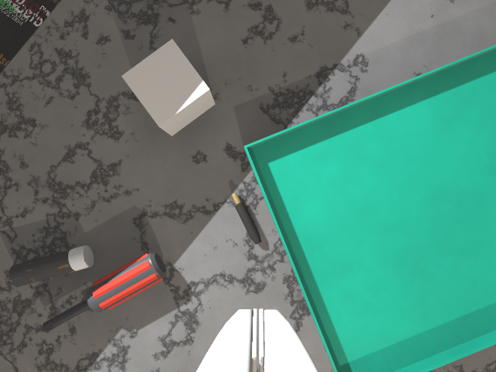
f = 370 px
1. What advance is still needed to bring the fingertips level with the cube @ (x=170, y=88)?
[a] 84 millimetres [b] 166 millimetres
b
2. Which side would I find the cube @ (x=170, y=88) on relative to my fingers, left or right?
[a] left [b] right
a
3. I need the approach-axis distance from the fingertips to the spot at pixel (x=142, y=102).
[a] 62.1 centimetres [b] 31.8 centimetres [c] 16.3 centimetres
c
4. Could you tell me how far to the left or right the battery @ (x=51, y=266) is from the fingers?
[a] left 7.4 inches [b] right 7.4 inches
a
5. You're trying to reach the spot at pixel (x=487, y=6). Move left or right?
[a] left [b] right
b
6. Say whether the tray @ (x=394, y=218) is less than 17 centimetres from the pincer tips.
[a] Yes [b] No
b
